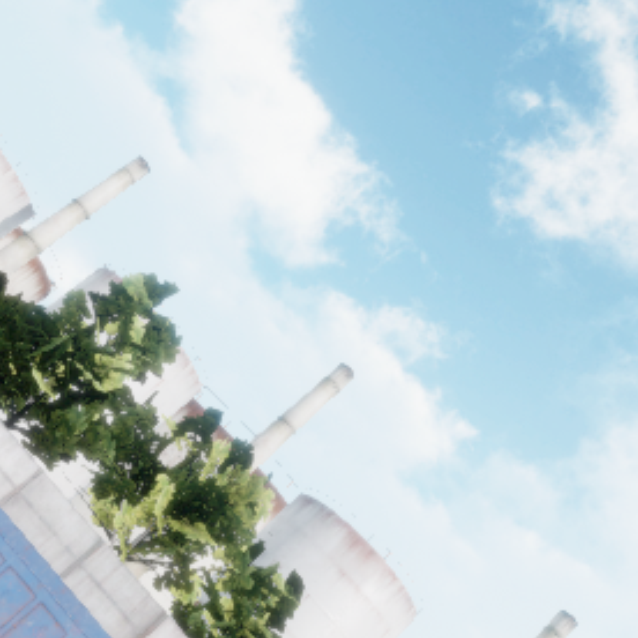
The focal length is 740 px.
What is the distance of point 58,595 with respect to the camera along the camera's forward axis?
59.4ft

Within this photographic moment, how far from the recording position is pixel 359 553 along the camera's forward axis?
51818 mm

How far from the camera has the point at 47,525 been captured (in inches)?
830

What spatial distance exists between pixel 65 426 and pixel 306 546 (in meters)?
30.7

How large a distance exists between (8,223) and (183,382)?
21.6m

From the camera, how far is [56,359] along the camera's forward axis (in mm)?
23921

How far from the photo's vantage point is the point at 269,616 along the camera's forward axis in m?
28.9

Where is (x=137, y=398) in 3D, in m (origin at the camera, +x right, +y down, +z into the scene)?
(-14.03, 6.27, 54.92)

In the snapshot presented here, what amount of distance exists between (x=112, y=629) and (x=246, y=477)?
7.36 meters

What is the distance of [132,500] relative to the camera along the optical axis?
25.0 meters

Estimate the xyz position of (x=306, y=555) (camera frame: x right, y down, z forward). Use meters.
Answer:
(-1.13, 17.22, 51.71)

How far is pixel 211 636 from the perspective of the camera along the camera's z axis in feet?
95.7

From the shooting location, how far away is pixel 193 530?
22511 mm

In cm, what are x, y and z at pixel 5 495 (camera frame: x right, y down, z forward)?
(-956, 541, 2127)

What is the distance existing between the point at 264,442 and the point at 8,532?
115 ft

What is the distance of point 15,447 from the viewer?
2187cm

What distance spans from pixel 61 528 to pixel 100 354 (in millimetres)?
6712
